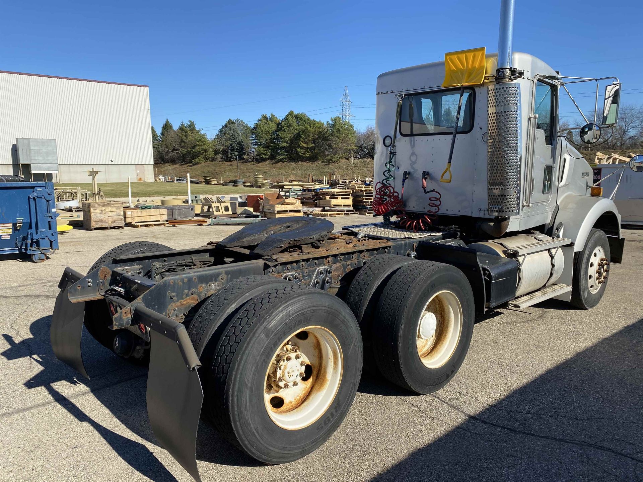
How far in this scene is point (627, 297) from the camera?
272 inches

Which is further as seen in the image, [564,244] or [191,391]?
[564,244]

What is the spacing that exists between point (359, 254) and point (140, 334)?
1.98 meters

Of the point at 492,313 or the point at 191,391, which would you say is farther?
the point at 492,313

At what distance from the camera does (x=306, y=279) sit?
3.87 m

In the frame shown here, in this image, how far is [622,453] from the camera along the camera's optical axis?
304 centimetres

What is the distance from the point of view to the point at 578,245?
5934 mm

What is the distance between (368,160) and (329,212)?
44.1 m

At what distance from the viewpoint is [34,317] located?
18.7 feet

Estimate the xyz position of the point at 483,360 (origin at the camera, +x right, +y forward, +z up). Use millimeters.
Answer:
(1576, 4582, -1171)

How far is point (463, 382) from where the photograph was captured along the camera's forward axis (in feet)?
13.5

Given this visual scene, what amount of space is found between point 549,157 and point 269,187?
41027 mm

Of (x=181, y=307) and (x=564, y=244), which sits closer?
(x=181, y=307)

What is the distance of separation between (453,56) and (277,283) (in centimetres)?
348

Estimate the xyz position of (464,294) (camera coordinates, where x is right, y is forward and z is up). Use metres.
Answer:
(1.26, 4.14, -0.47)

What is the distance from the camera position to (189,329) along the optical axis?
9.45ft

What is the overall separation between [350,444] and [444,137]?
3.64 m

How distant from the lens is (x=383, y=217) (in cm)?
614

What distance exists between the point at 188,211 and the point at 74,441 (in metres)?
14.6

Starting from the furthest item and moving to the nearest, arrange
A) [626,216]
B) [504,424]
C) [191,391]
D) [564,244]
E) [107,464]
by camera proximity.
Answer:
[626,216] > [564,244] > [504,424] > [107,464] > [191,391]

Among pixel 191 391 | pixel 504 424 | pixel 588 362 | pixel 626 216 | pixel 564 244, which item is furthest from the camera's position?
pixel 626 216

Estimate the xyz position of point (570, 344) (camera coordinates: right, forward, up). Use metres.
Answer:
(2.65, 5.01, -1.10)

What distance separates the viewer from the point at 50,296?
22.0 ft
